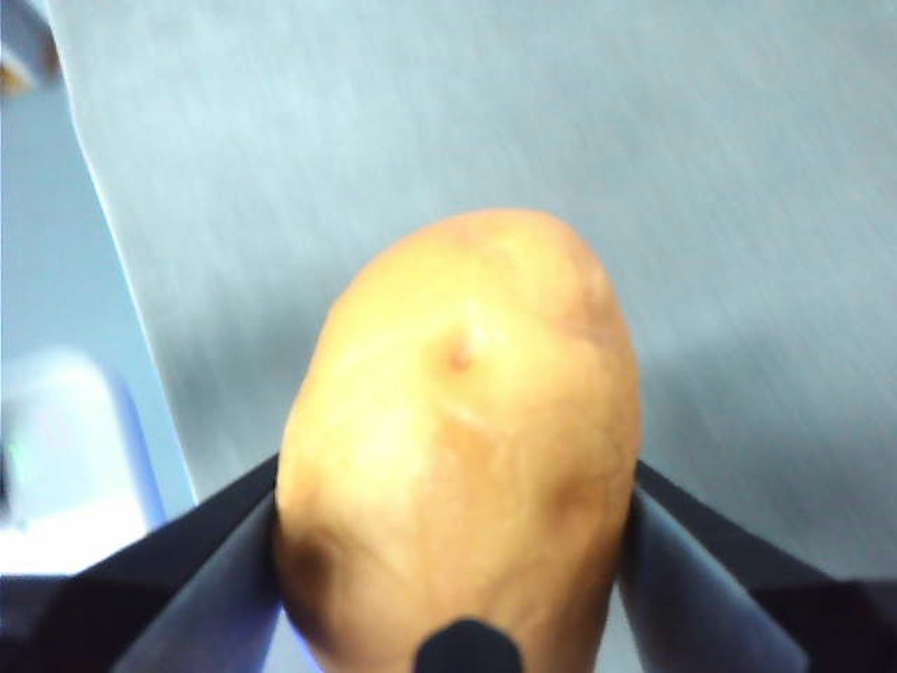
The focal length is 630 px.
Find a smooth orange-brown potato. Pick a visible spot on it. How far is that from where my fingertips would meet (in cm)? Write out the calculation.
Where the fingertips would meet: pixel (459, 456), depth ≈ 13.4 cm
Smooth orange-brown potato: pixel (463, 435), depth ≈ 8.1 cm
Ahead = object depth - fingertip depth = 8.1 - 13.4 = -5.3 cm
Right of the fingertips ≈ 0.1 cm
Down from the fingertips ≈ -1.3 cm
Distance = √(ahead² + right² + down²) = √((-5.3)² + 0.1² + (-1.3)²) = 5.5 cm
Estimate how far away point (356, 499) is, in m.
0.081
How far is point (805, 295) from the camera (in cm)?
30.0
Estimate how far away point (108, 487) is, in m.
0.297
